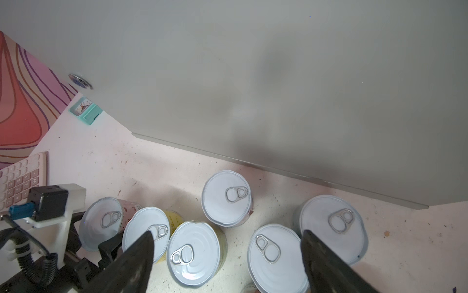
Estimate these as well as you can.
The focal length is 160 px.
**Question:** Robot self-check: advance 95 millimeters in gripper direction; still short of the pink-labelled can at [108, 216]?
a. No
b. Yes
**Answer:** b

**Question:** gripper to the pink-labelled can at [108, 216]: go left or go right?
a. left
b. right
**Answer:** a

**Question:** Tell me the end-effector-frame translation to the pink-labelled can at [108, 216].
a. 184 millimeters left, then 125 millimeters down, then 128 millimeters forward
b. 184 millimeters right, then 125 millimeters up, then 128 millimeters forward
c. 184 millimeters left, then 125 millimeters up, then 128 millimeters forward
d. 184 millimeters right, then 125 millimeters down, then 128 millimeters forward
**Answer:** a

